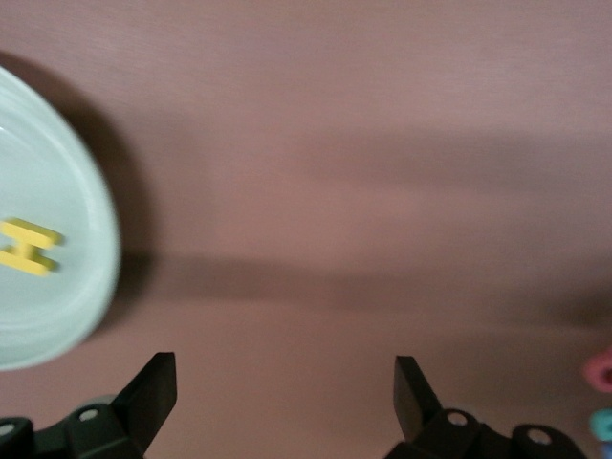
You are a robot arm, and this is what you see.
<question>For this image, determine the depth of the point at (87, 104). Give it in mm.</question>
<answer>213</answer>
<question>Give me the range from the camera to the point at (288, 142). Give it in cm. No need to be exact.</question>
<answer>22</answer>
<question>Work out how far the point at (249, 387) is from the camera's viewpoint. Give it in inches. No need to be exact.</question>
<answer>11</answer>
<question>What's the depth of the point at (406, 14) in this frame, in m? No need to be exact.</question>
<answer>0.20</answer>
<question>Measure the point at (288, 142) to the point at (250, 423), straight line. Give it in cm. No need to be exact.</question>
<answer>22</answer>
